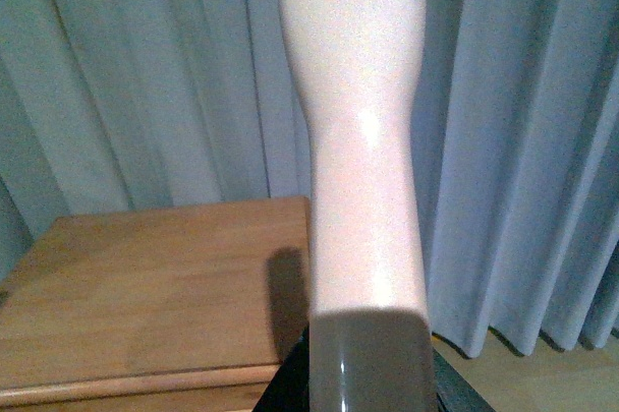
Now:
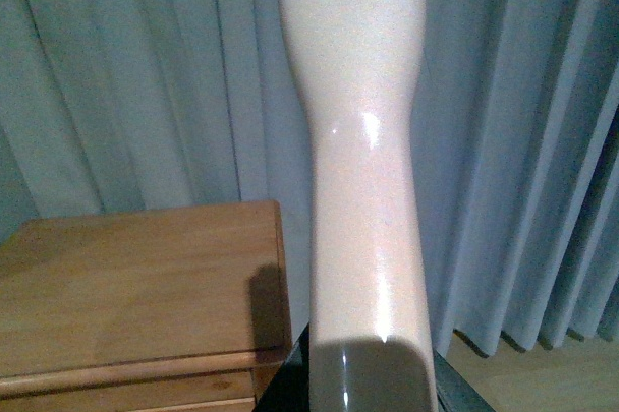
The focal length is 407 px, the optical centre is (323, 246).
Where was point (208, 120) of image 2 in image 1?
[236, 114]
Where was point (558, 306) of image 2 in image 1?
[602, 305]
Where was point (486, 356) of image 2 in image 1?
[522, 355]
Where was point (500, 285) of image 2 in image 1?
[540, 283]
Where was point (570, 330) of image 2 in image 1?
[615, 330]
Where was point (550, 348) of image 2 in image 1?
[592, 348]
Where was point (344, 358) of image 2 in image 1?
moved
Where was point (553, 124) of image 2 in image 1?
[608, 113]
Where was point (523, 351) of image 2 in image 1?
[563, 351]
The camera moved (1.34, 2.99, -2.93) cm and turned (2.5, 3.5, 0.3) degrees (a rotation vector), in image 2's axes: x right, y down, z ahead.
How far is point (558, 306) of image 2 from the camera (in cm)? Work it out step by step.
Same point in image 1: (602, 305)
Lens distortion: small
Corrected for the turn = (602, 305) rotated by (-2.5, -3.5, -0.3) degrees = (569, 319)
Disparity in y = 319 - 306 = 13 px
Pixels from centre = 319 - 246 = 73 px
Depth = (focal length * move down - pixels from centre * move ahead) / disparity = (407 * 2.99 - 73 * (-2.93)) / 13 = (1216.93 - (-213.89)) / 13 = 1430.82 / 13 = 110.1 cm
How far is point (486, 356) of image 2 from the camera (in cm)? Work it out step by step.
Same point in image 1: (522, 355)
Lens distortion: small
Corrected for the turn = (522, 355) rotated by (-2.5, -3.5, -0.3) degrees = (495, 370)
Disparity in y = 370 - 356 = 14 px
Pixels from centre = 370 - 246 = 124 px
Depth = (focal length * move down - pixels from centre * move ahead) / disparity = (407 * 2.99 - 124 * (-2.93)) / 14 = (1216.93 - (-363.32)) / 14 = 1580.25 / 14 = 112.9 cm
